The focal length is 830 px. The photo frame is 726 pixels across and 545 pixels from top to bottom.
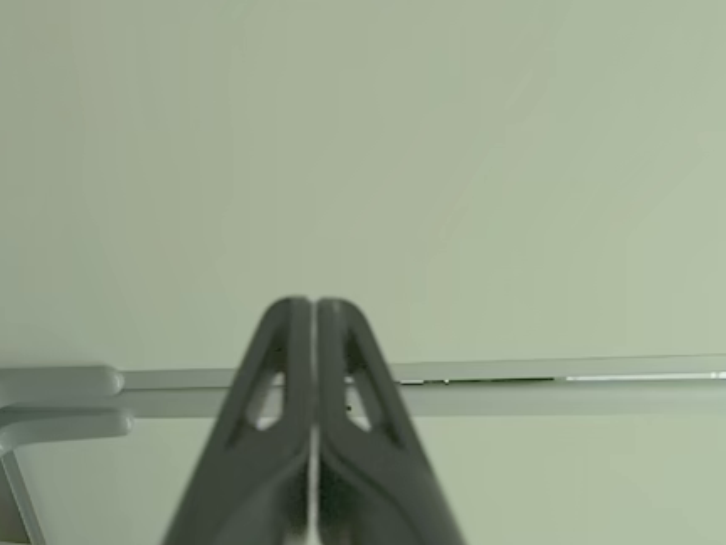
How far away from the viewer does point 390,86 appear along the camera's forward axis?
73.9 centimetres

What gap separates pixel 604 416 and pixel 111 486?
0.61 metres

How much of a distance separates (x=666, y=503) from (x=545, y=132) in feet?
1.80

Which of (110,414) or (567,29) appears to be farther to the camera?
(110,414)

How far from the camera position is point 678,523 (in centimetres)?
107.9

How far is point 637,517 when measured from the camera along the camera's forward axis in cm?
107.1

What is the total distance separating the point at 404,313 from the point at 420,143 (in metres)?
0.20

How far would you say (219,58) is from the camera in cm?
72.0

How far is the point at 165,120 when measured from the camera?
2.468 ft

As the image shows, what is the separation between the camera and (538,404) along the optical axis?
0.96 m

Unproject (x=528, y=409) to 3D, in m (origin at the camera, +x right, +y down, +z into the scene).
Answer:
(0.190, 0.156, 0.966)

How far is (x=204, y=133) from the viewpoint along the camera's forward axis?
762mm

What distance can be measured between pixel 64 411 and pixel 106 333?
126 mm

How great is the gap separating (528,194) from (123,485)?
2.024ft

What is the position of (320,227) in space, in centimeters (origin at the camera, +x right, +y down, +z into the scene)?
(-4.1, -4.5, 82.1)

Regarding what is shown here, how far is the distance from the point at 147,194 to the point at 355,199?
204mm

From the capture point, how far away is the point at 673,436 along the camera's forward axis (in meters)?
0.99

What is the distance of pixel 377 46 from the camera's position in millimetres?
719

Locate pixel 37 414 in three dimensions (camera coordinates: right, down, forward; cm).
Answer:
(-38.0, 16.7, 94.0)
